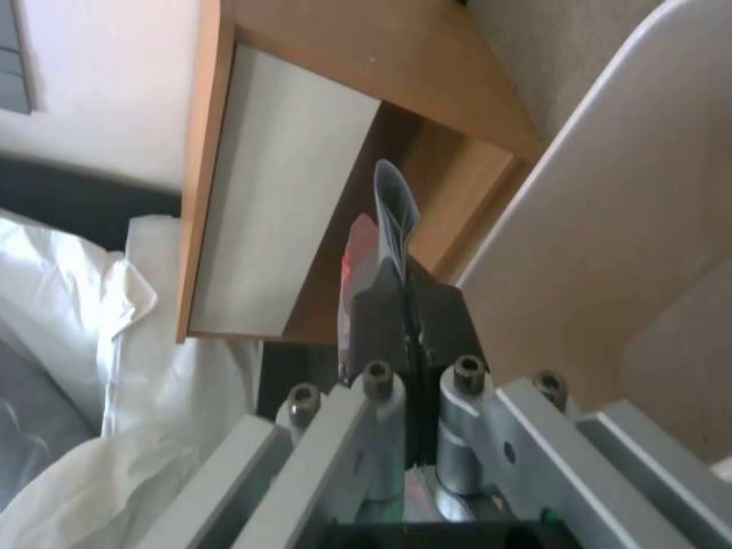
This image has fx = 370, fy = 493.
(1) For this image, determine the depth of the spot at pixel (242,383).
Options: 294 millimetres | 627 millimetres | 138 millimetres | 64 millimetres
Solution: 627 millimetres
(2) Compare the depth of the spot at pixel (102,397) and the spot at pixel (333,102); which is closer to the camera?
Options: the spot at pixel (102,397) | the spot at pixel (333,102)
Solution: the spot at pixel (333,102)
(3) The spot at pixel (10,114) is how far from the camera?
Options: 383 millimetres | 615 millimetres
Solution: 615 millimetres
